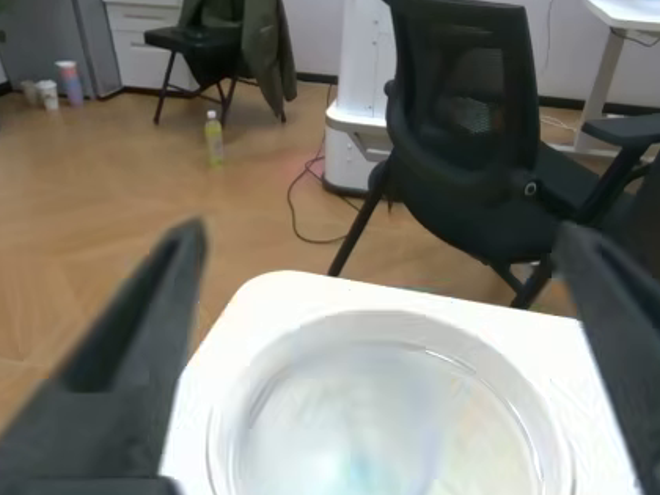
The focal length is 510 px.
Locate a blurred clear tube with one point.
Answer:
(374, 432)

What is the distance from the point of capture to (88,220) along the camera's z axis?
170.3 cm

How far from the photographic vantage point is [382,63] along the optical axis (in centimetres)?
165.6

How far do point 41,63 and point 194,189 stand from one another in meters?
1.409

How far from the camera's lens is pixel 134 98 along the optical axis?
270.0 cm

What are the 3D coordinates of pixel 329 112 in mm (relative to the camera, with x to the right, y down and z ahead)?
(-1, -467, 1766)

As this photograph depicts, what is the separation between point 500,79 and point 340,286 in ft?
1.738

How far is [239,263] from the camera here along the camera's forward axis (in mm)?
1506

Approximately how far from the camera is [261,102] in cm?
267.8

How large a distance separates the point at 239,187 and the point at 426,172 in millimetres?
1122

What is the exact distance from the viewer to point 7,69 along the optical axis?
268.6 cm

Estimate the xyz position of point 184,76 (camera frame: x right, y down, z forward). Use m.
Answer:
(-0.746, -0.883, 2.644)

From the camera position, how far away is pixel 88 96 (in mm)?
2689

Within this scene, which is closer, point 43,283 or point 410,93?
point 410,93

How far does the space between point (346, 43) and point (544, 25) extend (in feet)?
5.001

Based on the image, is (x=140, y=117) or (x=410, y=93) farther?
(x=140, y=117)

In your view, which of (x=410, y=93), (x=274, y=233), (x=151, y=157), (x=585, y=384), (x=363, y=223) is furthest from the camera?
(x=151, y=157)

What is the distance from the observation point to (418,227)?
1.692 meters
